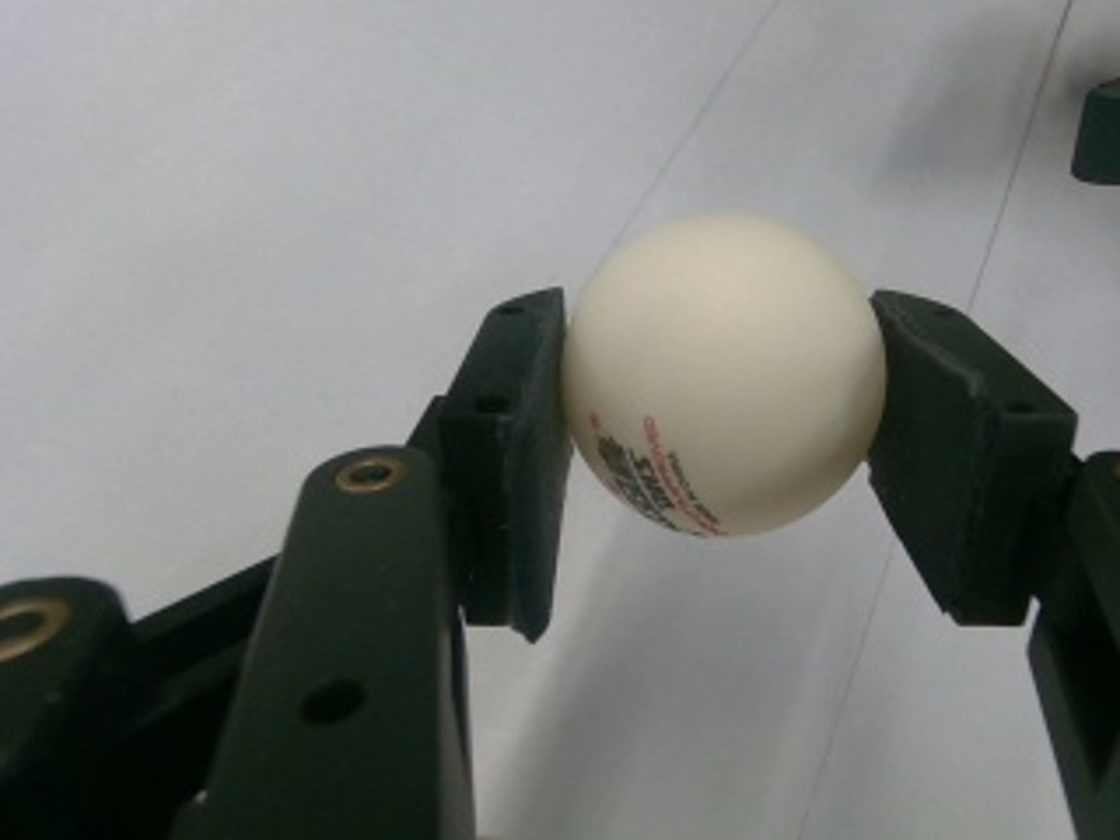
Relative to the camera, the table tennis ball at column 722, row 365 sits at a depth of 3 inches.
